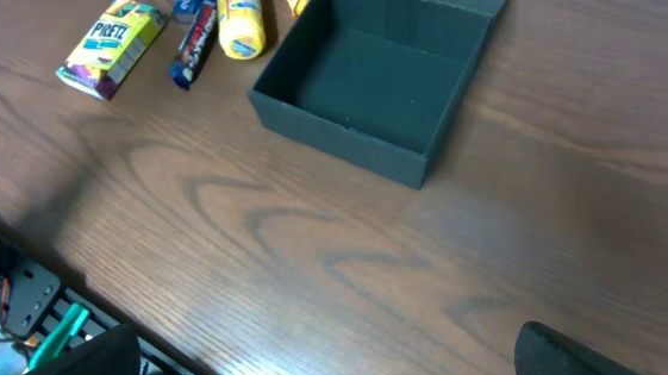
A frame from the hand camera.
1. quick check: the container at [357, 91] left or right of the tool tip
right
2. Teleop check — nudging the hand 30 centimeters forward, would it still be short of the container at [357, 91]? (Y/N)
Y
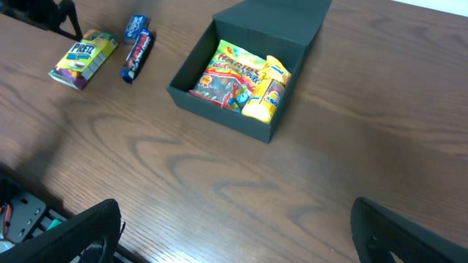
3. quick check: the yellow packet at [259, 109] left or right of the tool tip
right
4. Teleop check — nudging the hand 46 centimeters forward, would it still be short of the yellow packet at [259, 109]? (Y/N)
N
